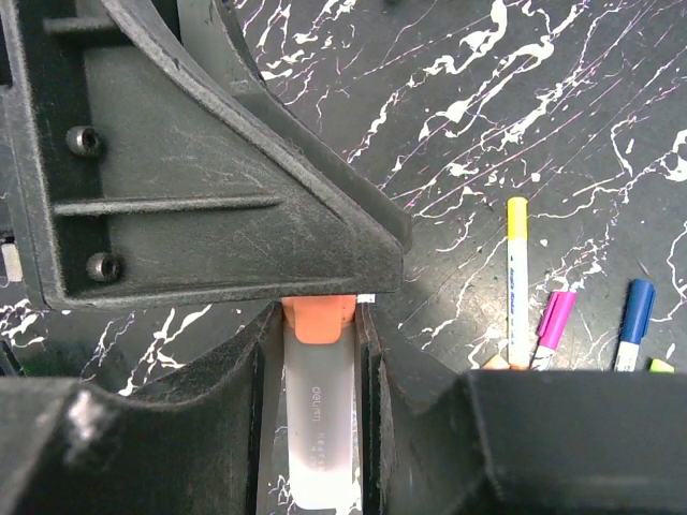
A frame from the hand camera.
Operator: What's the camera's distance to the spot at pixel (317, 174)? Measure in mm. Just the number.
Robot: 98
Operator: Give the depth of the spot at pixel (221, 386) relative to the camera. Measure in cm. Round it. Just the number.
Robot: 7
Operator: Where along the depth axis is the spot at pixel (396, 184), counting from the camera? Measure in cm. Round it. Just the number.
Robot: 33
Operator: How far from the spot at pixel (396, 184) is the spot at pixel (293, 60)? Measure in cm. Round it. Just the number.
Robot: 15
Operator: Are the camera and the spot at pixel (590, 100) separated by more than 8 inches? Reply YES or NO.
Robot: YES.
